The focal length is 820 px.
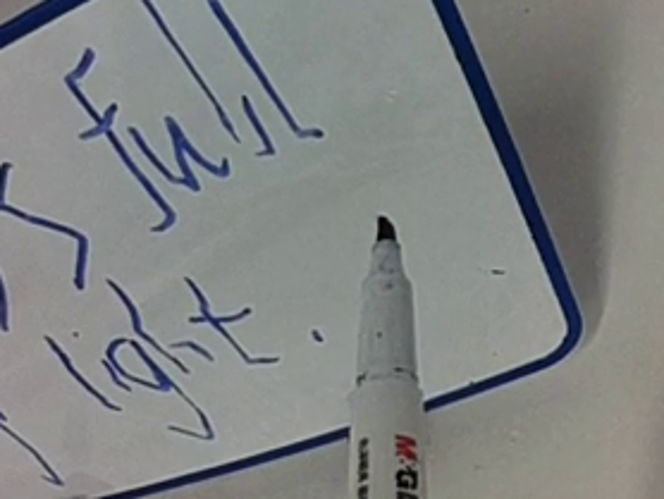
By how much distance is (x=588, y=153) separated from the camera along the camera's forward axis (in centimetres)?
38.4

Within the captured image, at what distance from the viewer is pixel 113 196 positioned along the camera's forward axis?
0.862 ft

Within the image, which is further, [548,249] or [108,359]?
[108,359]

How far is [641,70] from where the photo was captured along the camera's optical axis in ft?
1.30

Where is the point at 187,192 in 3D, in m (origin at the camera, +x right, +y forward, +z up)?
(-0.046, 0.262, 0.018)

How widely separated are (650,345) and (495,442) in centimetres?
7.6

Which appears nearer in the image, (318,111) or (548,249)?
(318,111)

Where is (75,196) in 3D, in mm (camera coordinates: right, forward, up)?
(-85, 263, 16)

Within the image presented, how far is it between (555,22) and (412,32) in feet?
0.79

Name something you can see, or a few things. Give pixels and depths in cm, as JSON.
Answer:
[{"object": "white marker", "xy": [388, 383], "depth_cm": 11.7}, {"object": "whiteboard", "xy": [459, 84], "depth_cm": 24.1}]

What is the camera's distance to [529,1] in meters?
0.46

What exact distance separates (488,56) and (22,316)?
0.29 m

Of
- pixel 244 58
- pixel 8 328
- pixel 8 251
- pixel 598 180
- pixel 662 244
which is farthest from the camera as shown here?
pixel 598 180

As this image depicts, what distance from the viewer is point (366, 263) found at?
283 mm

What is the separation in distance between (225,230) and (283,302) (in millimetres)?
37

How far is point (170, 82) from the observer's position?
0.778 feet

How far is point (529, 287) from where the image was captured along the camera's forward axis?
0.29m

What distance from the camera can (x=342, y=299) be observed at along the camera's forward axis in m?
0.29
